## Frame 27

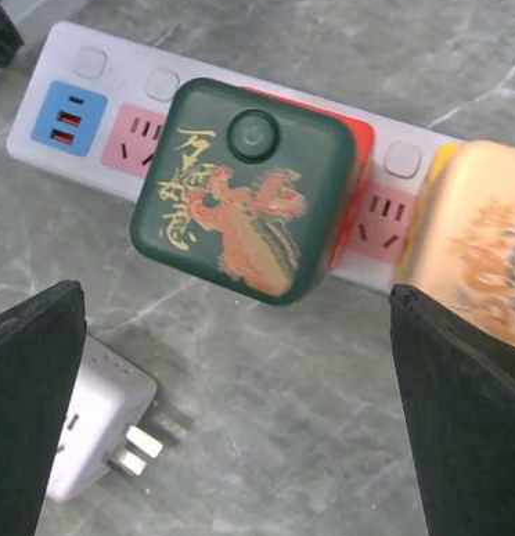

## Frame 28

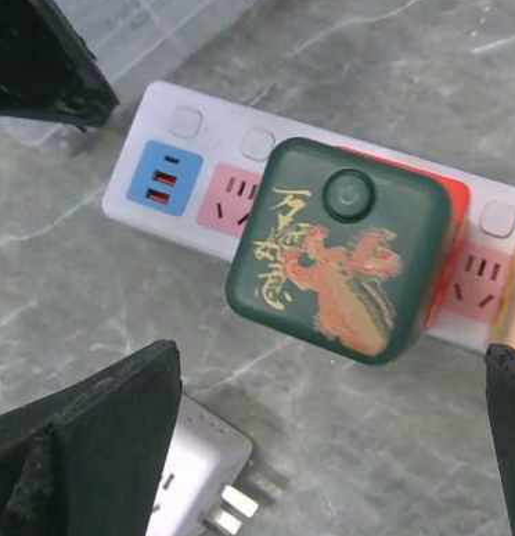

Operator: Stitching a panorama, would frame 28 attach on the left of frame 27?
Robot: Yes
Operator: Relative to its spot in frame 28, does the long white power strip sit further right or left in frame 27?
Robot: Left
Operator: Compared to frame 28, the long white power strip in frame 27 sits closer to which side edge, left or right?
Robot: Left
